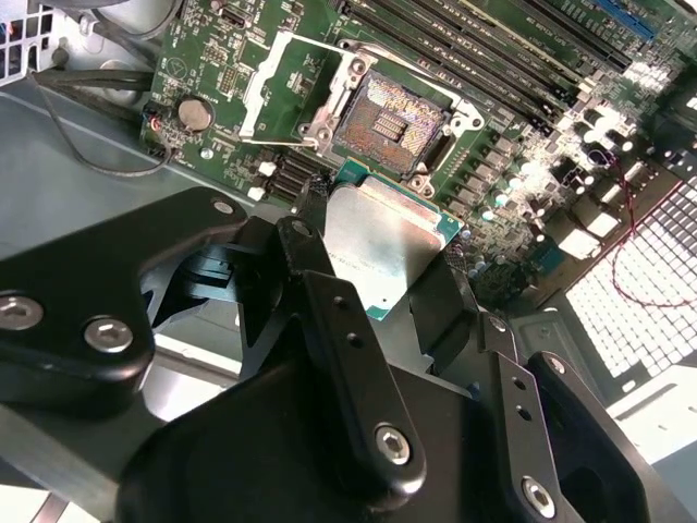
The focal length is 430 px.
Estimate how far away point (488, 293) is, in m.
0.35
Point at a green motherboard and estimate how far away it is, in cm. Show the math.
Location: (490, 106)
Edge pixels: (176, 151), (639, 151)
Apparent span = 639 - 176 = 463 px
Real span ≈ 30.3 cm
Distance from the camera = focal length · real span / apparent span = 430 · 30.3 / 463 = 28.1 cm
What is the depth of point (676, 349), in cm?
21.9
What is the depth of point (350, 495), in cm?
6.2
